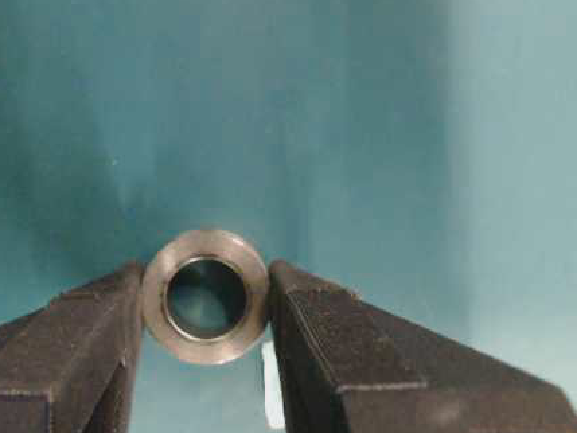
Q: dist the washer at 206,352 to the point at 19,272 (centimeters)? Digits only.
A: 3.8
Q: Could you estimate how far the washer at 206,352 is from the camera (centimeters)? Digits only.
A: 15.9
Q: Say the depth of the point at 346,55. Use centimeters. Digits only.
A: 16.3
